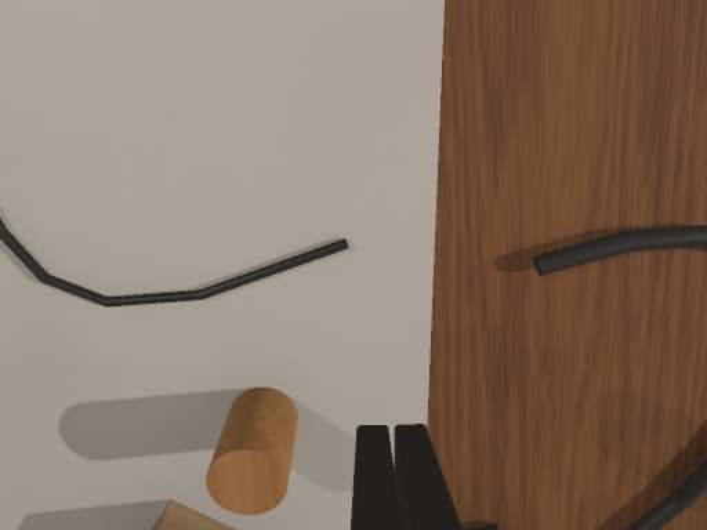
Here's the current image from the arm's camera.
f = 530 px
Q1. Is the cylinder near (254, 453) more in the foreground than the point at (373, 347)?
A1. Yes

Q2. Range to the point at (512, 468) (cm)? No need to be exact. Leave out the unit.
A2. 20

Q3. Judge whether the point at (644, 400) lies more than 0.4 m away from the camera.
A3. No

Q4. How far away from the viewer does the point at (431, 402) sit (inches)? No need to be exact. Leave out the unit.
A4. 8

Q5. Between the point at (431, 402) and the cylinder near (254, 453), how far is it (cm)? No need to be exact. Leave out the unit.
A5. 7

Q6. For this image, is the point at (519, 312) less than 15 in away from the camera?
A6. Yes

